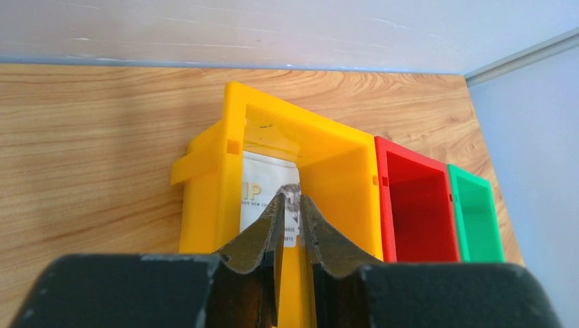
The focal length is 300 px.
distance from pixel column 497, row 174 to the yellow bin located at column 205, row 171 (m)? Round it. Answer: Roughly 0.74 m in a straight line.
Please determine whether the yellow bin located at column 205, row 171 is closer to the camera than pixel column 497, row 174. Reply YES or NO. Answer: YES.
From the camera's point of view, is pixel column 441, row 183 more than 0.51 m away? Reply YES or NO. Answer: NO.
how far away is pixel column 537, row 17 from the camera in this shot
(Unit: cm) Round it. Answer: Estimated at 39 cm.
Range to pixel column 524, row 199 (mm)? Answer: About 657 mm.
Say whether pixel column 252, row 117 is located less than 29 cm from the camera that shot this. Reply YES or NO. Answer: YES.
